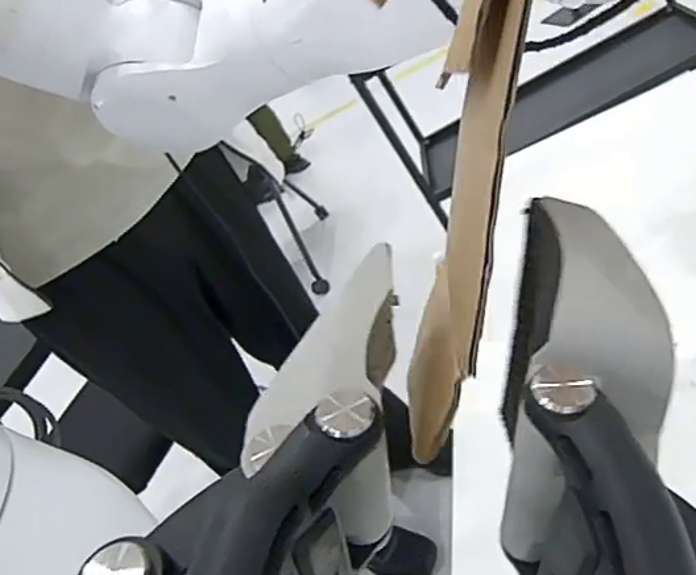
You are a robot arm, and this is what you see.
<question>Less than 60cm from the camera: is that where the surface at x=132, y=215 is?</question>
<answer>no</answer>
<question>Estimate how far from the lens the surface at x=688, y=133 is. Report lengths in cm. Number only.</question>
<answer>51.6</answer>
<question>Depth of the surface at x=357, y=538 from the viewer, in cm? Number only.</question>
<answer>9.1</answer>
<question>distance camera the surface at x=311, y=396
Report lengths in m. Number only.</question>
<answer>0.101</answer>
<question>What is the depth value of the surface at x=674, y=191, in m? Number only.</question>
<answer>0.473</answer>
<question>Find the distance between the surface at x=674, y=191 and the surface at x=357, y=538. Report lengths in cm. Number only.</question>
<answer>47.0</answer>
